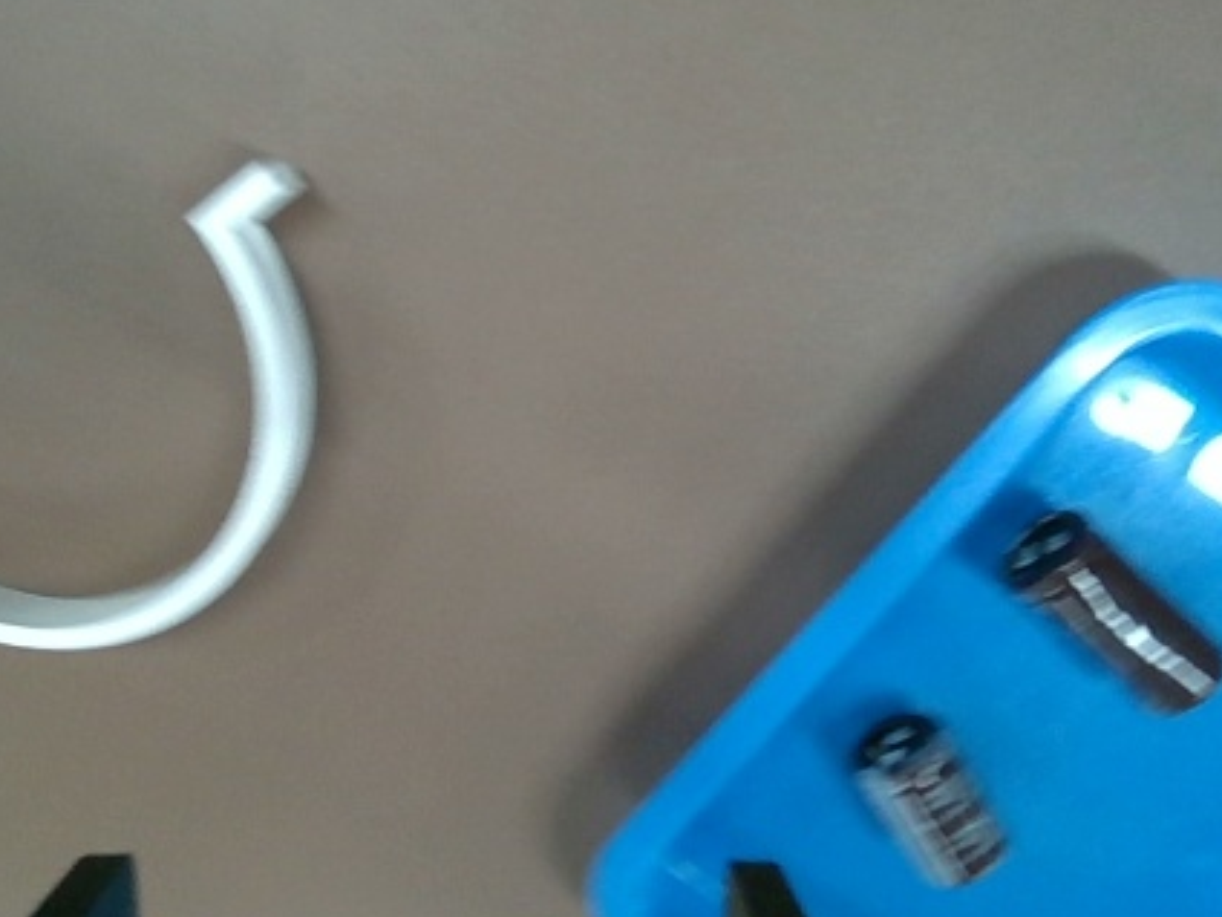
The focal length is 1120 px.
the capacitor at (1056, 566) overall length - 0.07 meters
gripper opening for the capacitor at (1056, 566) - 0.02 meters
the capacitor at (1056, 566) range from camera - 0.31 meters
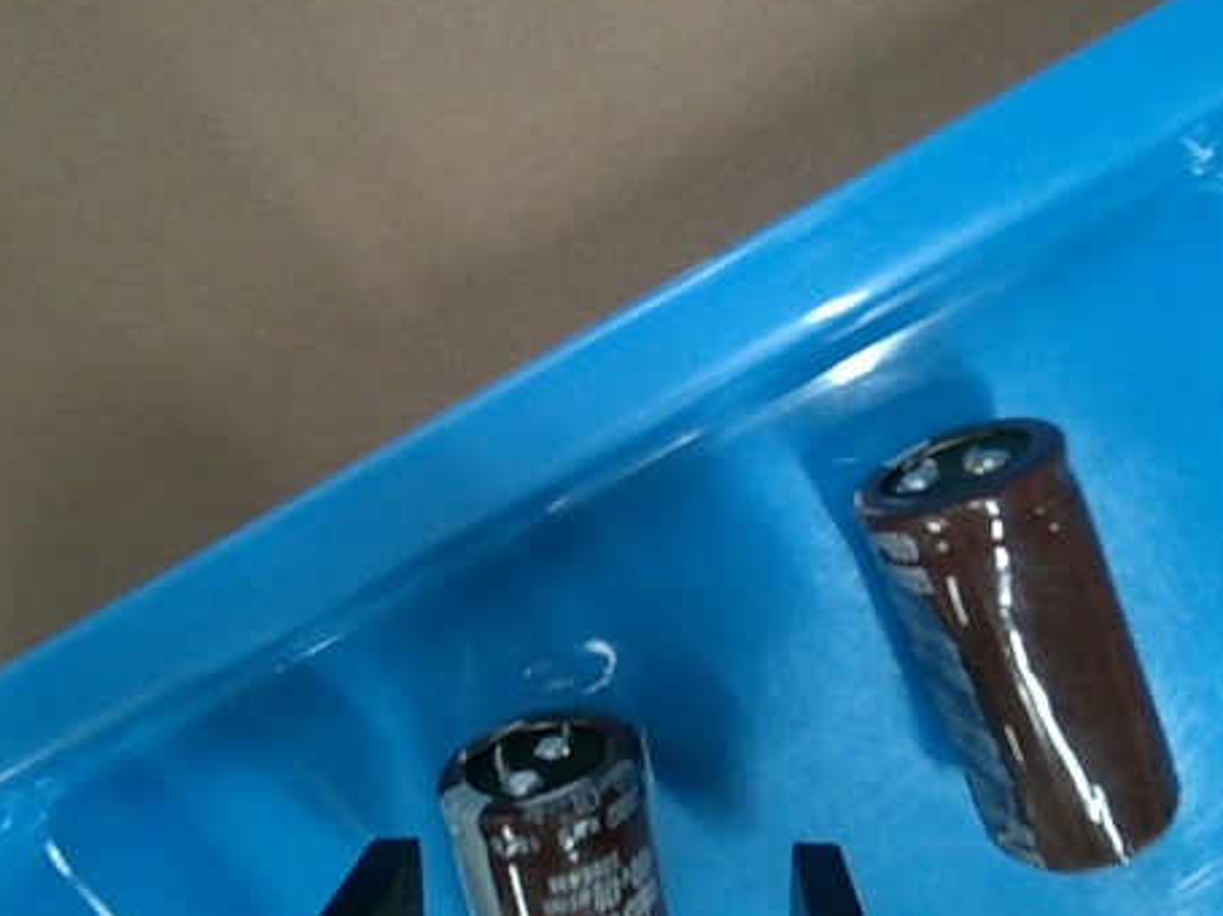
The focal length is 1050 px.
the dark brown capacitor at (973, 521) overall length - 0.07 meters
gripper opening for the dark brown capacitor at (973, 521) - 0.03 meters
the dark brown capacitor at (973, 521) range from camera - 0.13 meters
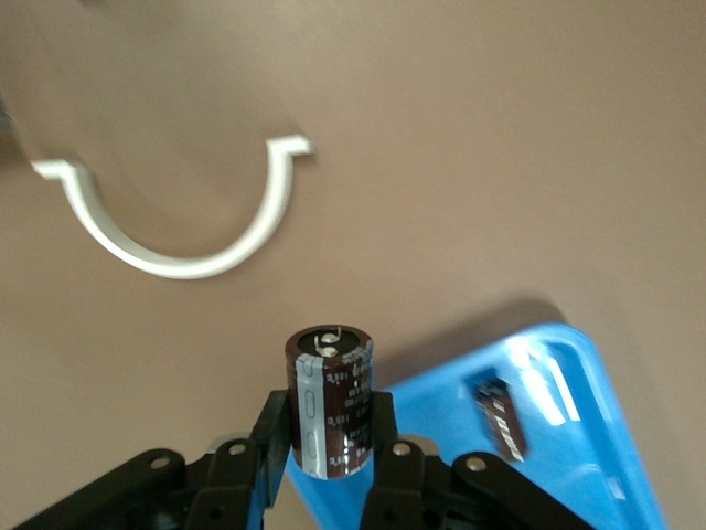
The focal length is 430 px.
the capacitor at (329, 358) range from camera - 0.13 meters
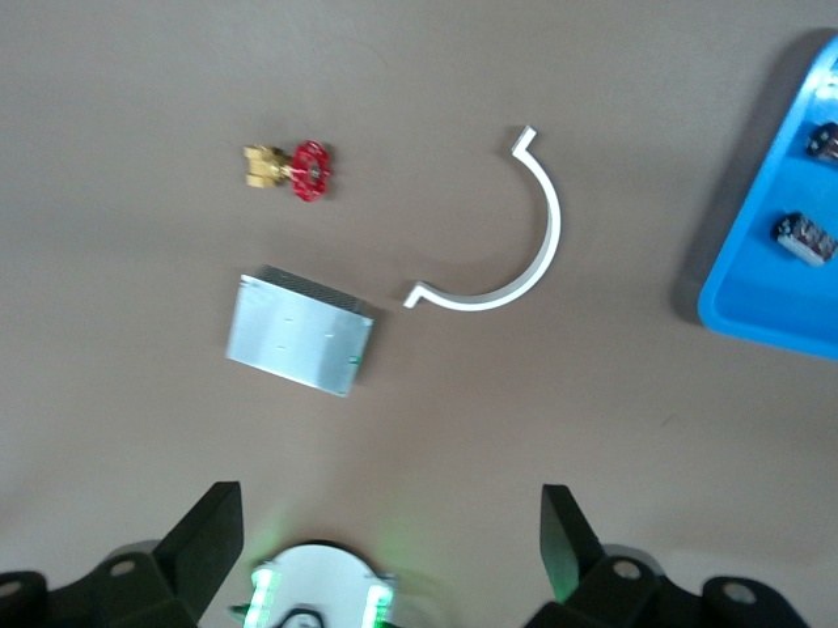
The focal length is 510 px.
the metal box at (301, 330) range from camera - 0.50 meters
